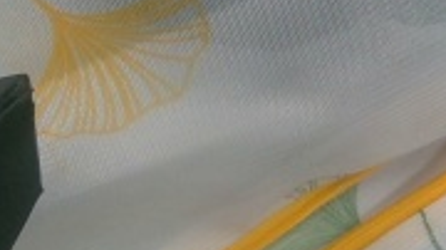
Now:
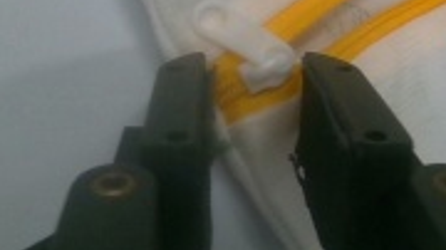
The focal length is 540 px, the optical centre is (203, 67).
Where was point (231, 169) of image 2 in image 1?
out of view
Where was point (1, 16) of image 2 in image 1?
out of view
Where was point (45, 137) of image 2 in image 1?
out of view
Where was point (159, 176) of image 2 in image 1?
on the gripper
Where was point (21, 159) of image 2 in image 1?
out of view
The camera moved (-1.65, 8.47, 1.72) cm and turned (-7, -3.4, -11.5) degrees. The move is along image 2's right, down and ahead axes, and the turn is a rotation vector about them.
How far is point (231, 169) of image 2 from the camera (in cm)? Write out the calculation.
Match in image 1: out of view, so can't triangulate
Depth: about 10.3 cm
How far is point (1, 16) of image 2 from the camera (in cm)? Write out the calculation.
Match in image 1: out of view, so can't triangulate
Depth: about 10.6 cm
